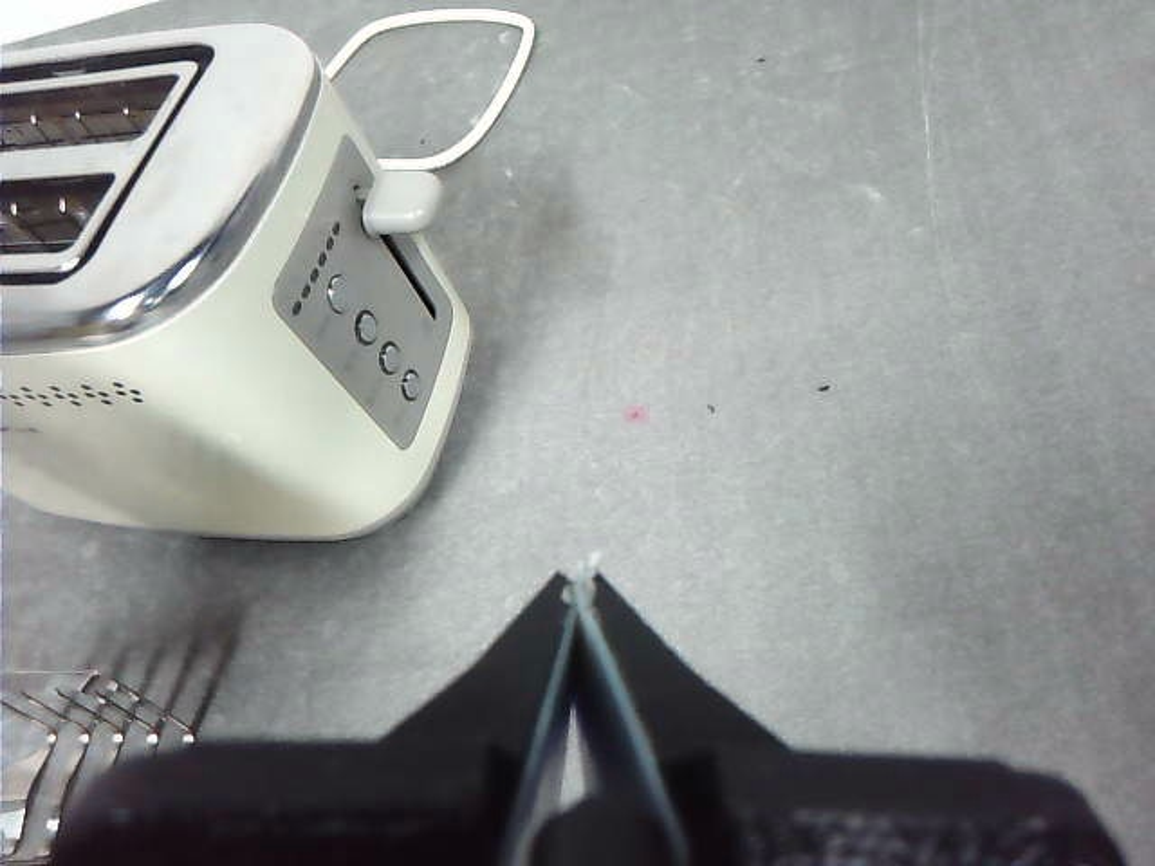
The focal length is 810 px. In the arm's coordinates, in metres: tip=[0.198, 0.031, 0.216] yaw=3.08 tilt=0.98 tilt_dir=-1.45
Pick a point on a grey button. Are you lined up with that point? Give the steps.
Grey button: at (390, 352)
Where the gripper would land if it went straight down: (727, 806)
Error right in the image: about -0.116 m
Error up in the image: about 0.162 m
Image right, in the arm's axes = (cos(yaw), sin(yaw)) = (cos(3.08), sin(3.08)) = (-0.998, 0.062)
Image up, in the arm's axes = (-sin(yaw), cos(yaw)) = (-0.062, -0.998)
Move = error right * image right + error up * image up = -0.116 * (-0.998, 0.062) + 0.162 * (-0.062, -0.998) = (0.106, -0.169) m
New position = tip + move = (0.198, 0.031) + (0.106, -0.169) = (0.304, -0.138) m
Length of the move = sqrt(0.106^2 + (-0.169)^2) = 0.199 m
Lined up (within 0.02 m)? 0.199 >= 0.02, so no
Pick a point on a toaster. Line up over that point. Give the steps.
Toaster: at (235, 347)
Where the gripper would land if it went straight down: (727, 806)
Error right in the image: about -0.135 m
Error up in the image: about 0.118 m
Image right, in the arm's axes = (cos(yaw), sin(yaw)) = (cos(3.08), sin(3.08)) = (-0.998, 0.062)
Image up, in the arm's axes = (-sin(yaw), cos(yaw)) = (-0.062, -0.998)
Move = error right * image right + error up * image up = -0.135 * (-0.998, 0.062) + 0.118 * (-0.062, -0.998) = (0.127, -0.126) m
New position = tip + move = (0.198, 0.031) + (0.127, -0.126) = (0.325, -0.095) m
Length of the move = sqrt(0.127^2 + (-0.126)^2) = 0.179 m
Already lined up (within 0.02 m)? 0.179 >= 0.02, so no
